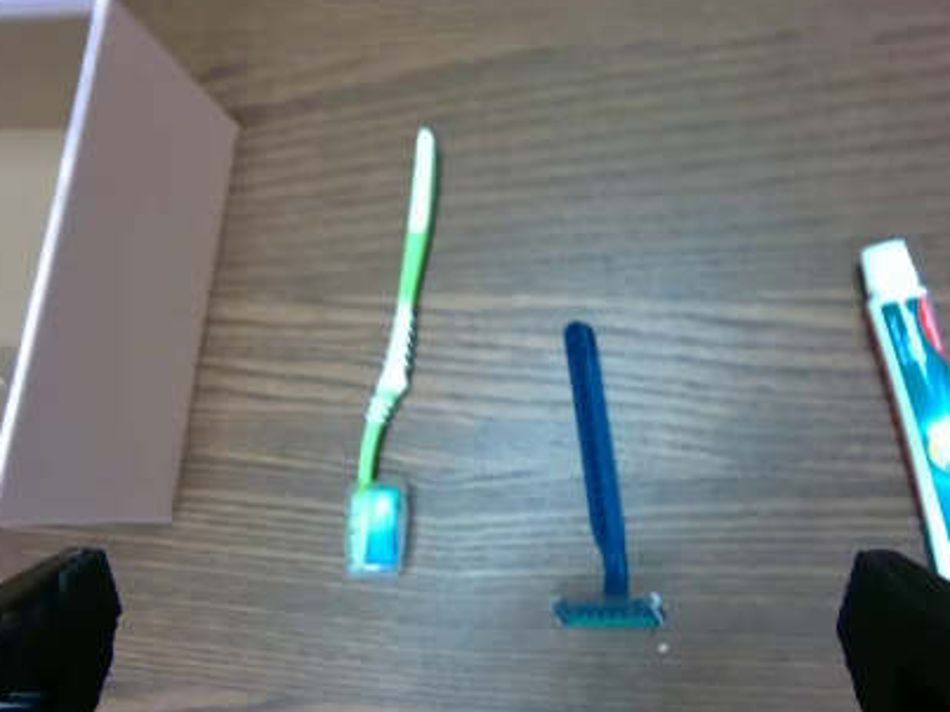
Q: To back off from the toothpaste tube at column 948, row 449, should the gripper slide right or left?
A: left
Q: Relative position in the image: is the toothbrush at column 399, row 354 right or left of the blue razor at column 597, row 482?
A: left
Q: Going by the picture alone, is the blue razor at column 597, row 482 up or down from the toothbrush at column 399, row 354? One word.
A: down
